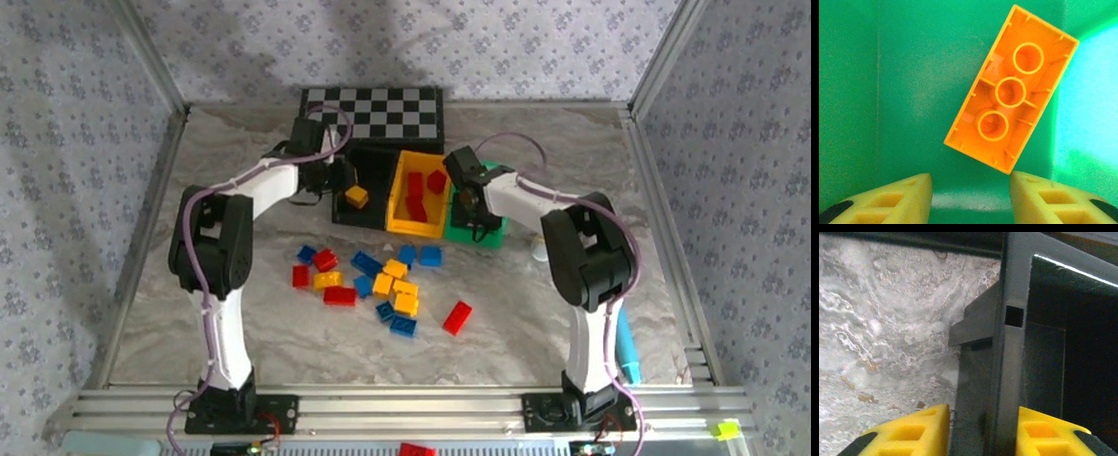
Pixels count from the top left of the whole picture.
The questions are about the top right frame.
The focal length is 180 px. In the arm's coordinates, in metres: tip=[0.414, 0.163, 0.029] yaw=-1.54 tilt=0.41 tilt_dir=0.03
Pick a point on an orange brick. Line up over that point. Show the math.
Orange brick: pixel (1013, 119)
Spot straight below the gripper: (971, 176)
Error right in the image ≈ 0.021 m
Error up in the image ≈ 0.031 m
Image right, in the arm's axes = (cos(yaw), sin(yaw)) = (cos(-1.54), sin(-1.54)) = (0.031, -1.000)
Image up, in the arm's axes = (-sin(yaw), cos(yaw)) = (1.000, 0.031)
Move = error right × image right + error up × image up = 0.021 × (0.031, -1.000) + 0.031 × (1.000, 0.031) = (0.032, -0.020) m
New position = tip + move = (0.414, 0.163) + (0.032, -0.020) = (0.446, 0.143) m
Distance to move = √(0.032² + (-0.020)²) = 0.038 m
Lined up already (within 0.02 m)? 0.038 ≥ 0.02, so no
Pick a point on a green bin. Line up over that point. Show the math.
Green bin: pixel (912, 70)
Spot straight below the gripper: (971, 176)
Error right in the image ≈ -0.030 m
Error up in the image ≈ 0.058 m
Image right, in the arm's axes = (cos(yaw), sin(yaw)) = (cos(-1.54), sin(-1.54)) = (0.031, -1.000)
Image up, in the arm's axes = (-sin(yaw), cos(yaw)) = (1.000, 0.031)
Move = error right × image right + error up × image up = -0.030 × (0.031, -1.000) + 0.058 × (1.000, 0.031) = (0.057, 0.032) m
New position = tip + move = (0.414, 0.163) + (0.057, 0.032) = (0.471, 0.195) m
Distance to move = √(0.057² + 0.032²) = 0.065 m
Lined up already (within 0.02 m)? 0.065 ≥ 0.02, so no
